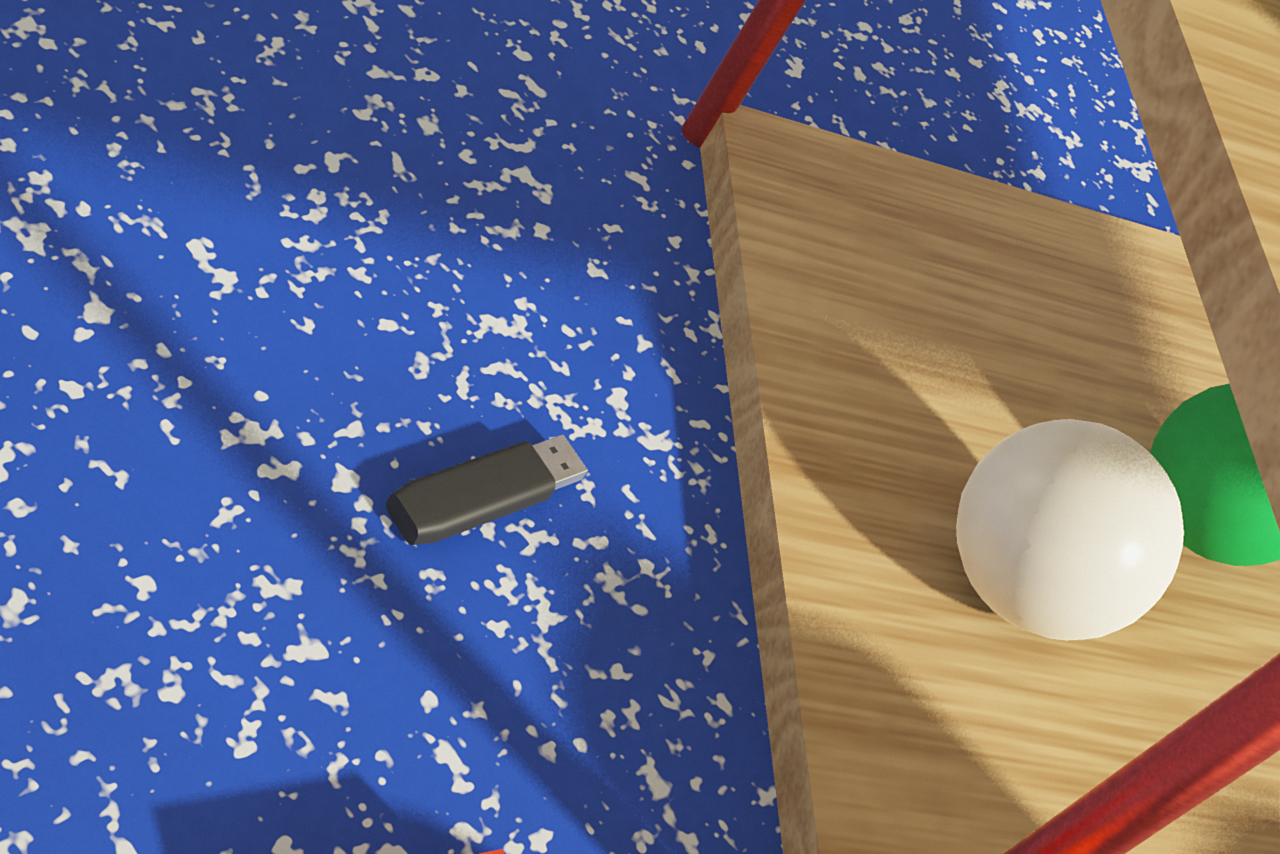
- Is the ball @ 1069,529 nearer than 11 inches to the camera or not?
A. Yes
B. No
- B.
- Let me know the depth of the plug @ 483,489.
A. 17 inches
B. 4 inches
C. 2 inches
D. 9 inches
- A.
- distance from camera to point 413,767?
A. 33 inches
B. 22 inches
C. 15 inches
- C.
